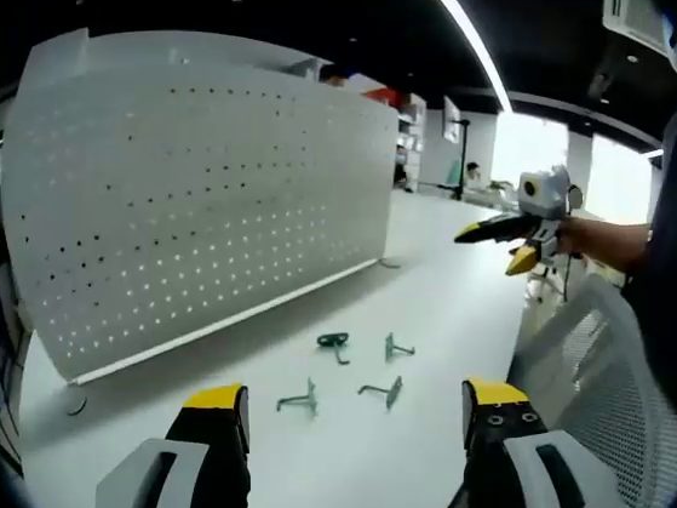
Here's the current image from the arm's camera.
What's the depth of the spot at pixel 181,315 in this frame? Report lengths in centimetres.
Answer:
approx. 30.2 centimeters
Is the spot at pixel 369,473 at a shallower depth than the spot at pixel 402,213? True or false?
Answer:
true
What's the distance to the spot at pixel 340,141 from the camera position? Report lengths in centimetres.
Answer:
approx. 42.8 centimeters
